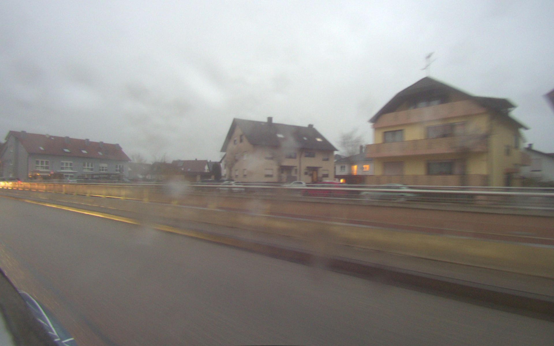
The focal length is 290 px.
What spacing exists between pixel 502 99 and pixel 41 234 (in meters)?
31.3

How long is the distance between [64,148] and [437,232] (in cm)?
7604

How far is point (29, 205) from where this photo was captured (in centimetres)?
1671

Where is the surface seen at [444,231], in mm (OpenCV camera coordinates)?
(6922, 2342, 11571)

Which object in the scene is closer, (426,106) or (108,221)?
(108,221)

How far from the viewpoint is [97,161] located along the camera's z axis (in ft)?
227

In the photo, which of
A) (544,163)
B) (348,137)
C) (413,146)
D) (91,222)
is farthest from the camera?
(544,163)

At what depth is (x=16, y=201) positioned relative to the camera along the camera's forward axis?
64.4 ft

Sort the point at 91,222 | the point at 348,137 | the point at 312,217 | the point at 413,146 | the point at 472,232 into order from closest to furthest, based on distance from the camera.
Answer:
the point at 91,222
the point at 472,232
the point at 312,217
the point at 348,137
the point at 413,146

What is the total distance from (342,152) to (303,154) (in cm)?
2944

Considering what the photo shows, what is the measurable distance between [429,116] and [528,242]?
15593mm

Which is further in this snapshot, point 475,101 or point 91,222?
point 475,101

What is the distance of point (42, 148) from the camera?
2382 inches

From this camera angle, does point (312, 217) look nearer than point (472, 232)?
No

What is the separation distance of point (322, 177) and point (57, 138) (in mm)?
61530

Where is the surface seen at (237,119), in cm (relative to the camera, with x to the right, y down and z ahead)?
(-584, -841, 4767)

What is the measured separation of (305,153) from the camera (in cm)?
4726

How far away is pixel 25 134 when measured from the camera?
5976cm

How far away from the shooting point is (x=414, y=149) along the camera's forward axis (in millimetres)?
23222

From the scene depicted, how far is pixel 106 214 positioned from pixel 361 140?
1368 centimetres

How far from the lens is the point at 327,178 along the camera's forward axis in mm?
49285

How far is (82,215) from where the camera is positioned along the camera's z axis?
11.9m

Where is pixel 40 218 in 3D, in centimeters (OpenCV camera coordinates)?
(-903, 177, 1121)
